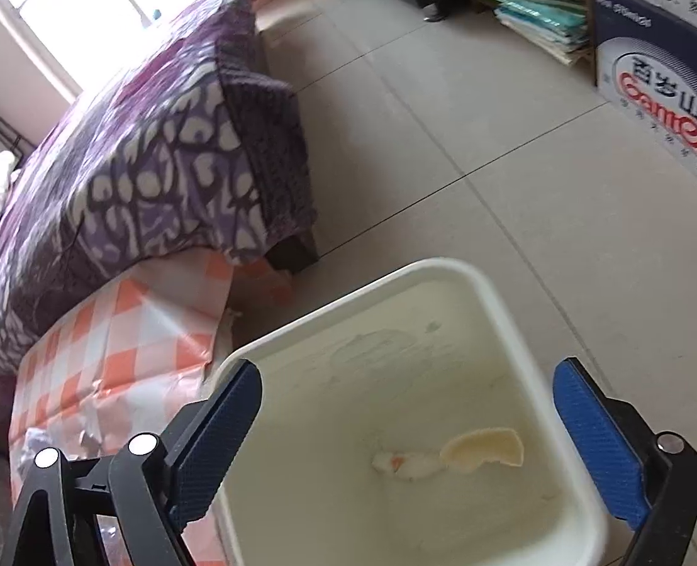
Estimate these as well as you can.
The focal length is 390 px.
**Question:** What's the range from the camera to point [441, 206]?
**Answer:** 23.5 in.

**Question:** What's the range from the camera to point [607, 462]?
**Answer:** 2.7 in.

**Question:** What's the range from the camera to point [657, 51]?
**Answer:** 13.1 in.

